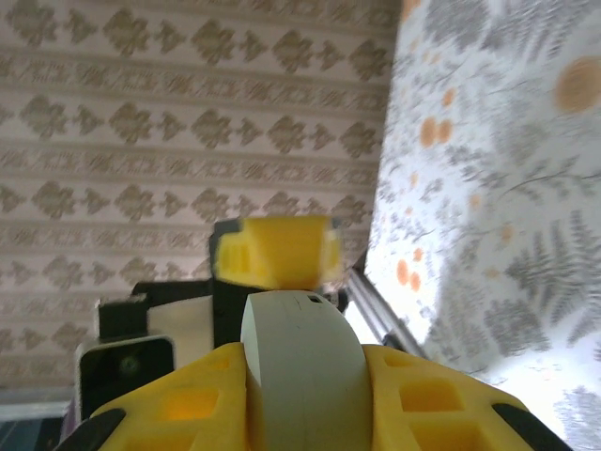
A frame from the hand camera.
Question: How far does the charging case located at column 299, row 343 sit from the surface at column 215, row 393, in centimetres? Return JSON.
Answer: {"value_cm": 2}

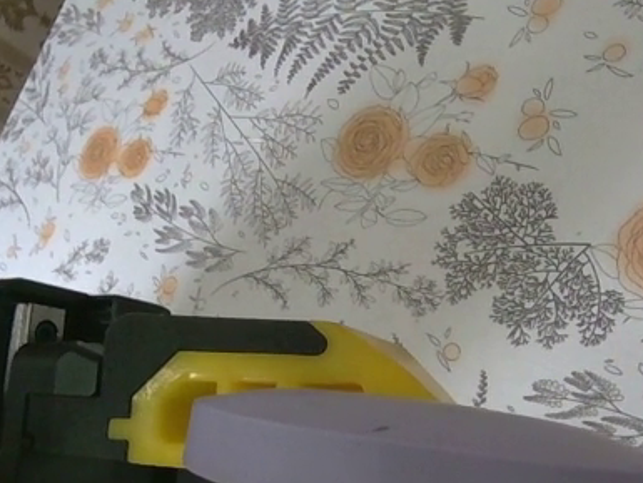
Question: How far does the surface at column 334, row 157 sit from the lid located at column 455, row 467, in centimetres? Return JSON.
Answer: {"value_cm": 29}

